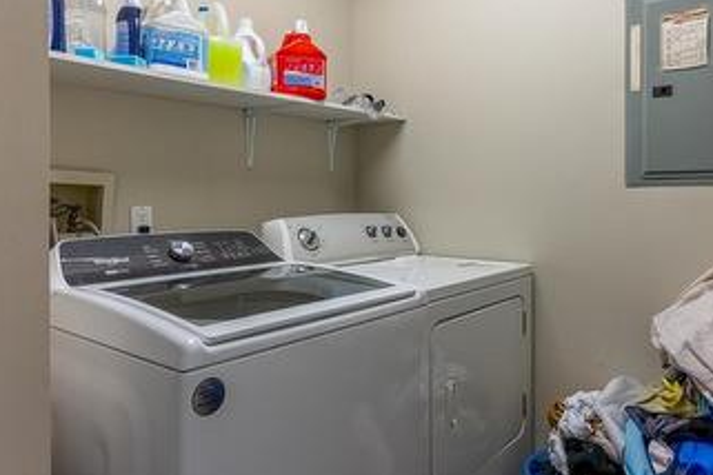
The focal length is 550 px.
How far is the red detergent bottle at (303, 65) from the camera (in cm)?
219.1
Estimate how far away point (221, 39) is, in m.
1.963
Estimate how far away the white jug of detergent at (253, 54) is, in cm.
206.9
